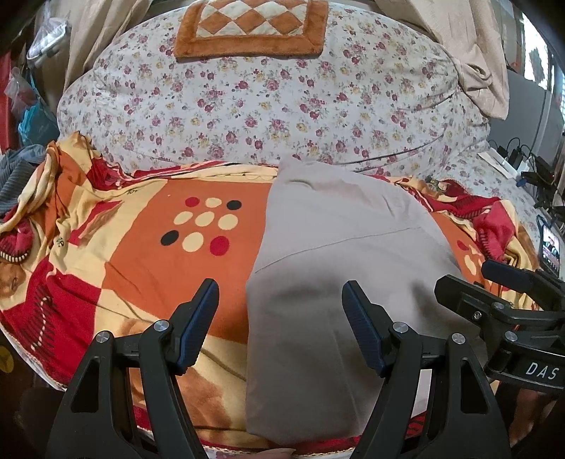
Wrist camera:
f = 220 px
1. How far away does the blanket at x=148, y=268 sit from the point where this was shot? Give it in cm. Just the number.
24.0
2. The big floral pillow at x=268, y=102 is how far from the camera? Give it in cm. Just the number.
46.2
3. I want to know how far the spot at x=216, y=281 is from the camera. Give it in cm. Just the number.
23.7
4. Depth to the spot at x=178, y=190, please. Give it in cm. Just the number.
40.7
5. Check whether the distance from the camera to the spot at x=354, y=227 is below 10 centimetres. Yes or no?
No
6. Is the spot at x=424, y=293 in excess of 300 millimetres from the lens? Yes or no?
No
